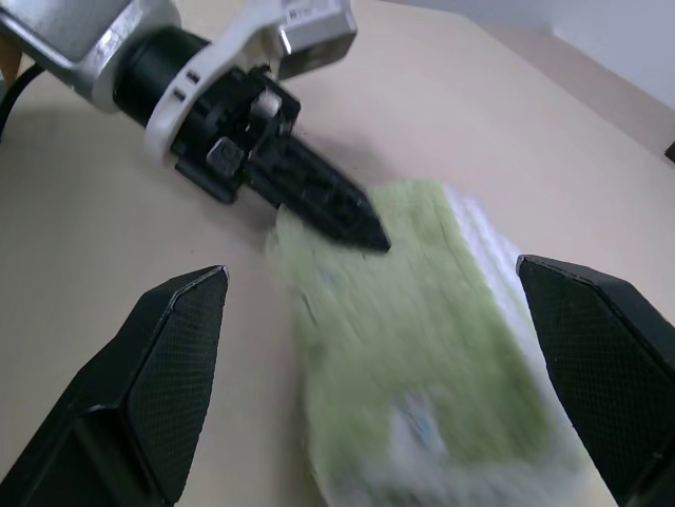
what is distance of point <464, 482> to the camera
Estimated at 11.5 centimetres.

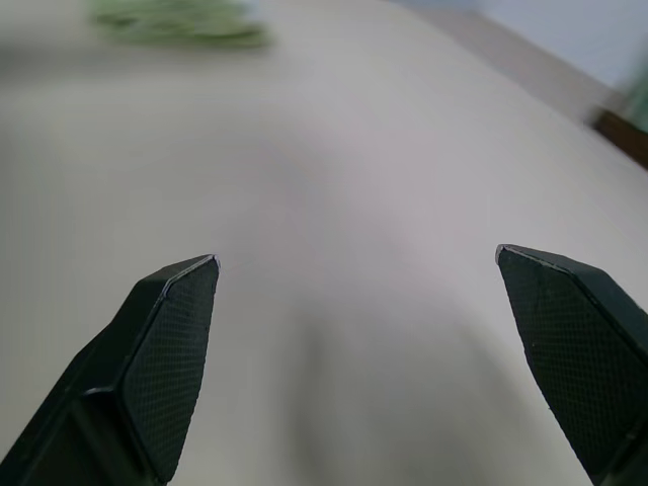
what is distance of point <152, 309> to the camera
Estimated at 6.7 centimetres.

